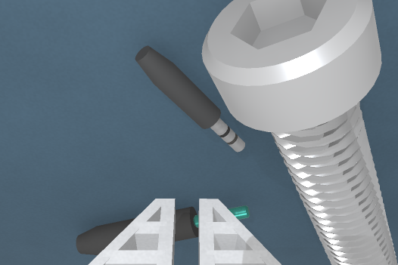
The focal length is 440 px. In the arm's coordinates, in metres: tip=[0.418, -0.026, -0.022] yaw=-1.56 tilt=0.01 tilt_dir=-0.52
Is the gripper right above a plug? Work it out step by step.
Plug: pixel (185, 94)
Spot straight below the gripper: (188, 156)
Gap right in the picture ≈ -0.001 m
Gap up in the picture ≈ 0.029 m
Picture right, in the arm's axes = (cos(yaw), sin(yaw)) = (cos(-1.56), sin(-1.56)) = (0.011, -1.000)
Picture up, in the arm's axes = (-sin(yaw), cos(yaw)) = (1.000, 0.011)
Move = gap right * picture right + gap up * picture up = -0.001 * (0.011, -1.000) + 0.029 * (1.000, 0.011) = (0.029, 0.001) m
Target = tip + move = (0.418, -0.026) + (0.029, 0.001) = (0.447, -0.025) m
Length of the move = sqrt(0.029^2 + 0.001^2) = 0.029 m
Lined up (within 0.02 m)? 0.029 >= 0.02, so no
